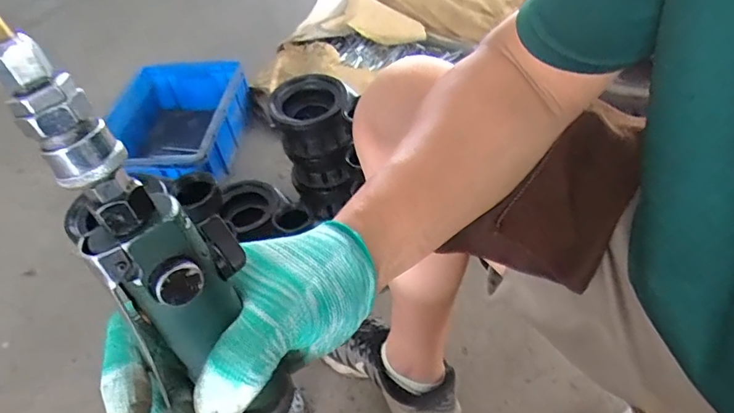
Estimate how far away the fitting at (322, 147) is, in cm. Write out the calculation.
Endpoints: (292, 78), (334, 216)
Physical span ≈ 29.3 cm
Apparent span = √((334 − 292)² + (216 − 78)²) = 144 px
Focal length ≈ 490 px
Depth = focal length × physical span / apparent span = 490 × 29.3 / 144 = 99.7 cm
